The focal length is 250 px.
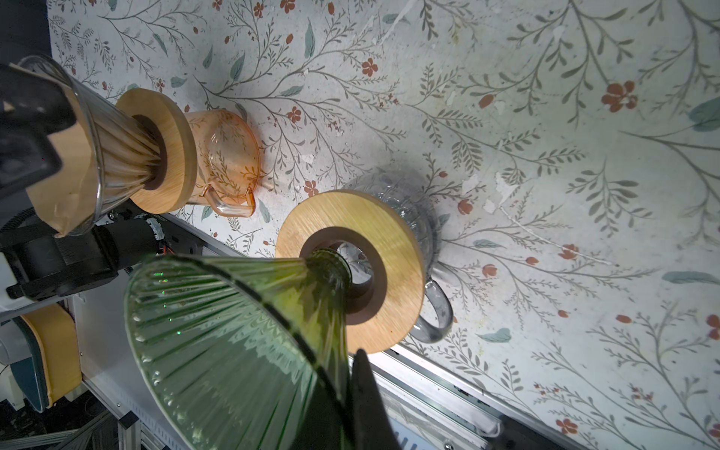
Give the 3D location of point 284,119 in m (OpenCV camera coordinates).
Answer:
(-0.068, -0.101, 0.272)

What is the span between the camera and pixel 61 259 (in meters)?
0.278

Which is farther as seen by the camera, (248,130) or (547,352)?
(248,130)

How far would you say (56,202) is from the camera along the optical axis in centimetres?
15.1

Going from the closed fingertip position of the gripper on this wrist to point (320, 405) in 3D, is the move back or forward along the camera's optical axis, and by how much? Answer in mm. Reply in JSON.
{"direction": "back", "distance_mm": 28}

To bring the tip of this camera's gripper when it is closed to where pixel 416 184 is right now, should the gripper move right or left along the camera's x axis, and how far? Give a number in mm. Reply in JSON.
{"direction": "right", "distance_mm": 64}

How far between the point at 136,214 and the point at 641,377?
2.013 ft

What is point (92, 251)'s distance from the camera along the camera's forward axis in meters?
0.304

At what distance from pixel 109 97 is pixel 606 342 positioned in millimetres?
650

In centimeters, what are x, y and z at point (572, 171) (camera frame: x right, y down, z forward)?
(16.7, -3.3, 18.6)

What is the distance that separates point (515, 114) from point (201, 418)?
0.263m

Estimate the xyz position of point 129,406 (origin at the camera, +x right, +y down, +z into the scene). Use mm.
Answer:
(-502, 405, 580)

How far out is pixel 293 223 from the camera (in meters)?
0.162

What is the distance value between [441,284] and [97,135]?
0.278 metres

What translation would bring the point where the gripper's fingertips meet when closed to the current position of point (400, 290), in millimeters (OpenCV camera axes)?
(31, -13, 47)

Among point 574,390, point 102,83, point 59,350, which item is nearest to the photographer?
point 574,390

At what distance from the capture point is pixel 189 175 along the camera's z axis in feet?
0.693

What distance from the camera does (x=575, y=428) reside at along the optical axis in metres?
0.220

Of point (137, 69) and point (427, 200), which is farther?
point (137, 69)

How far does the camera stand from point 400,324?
145 mm

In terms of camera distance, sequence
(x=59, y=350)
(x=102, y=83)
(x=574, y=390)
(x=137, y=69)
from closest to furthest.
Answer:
(x=574, y=390), (x=137, y=69), (x=102, y=83), (x=59, y=350)

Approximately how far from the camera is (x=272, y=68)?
26.5 cm

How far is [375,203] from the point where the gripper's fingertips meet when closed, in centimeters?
7.5

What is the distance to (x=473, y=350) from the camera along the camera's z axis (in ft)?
0.794

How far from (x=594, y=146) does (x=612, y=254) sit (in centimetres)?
7.6

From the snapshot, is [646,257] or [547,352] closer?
[646,257]

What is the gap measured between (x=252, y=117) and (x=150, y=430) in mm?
693
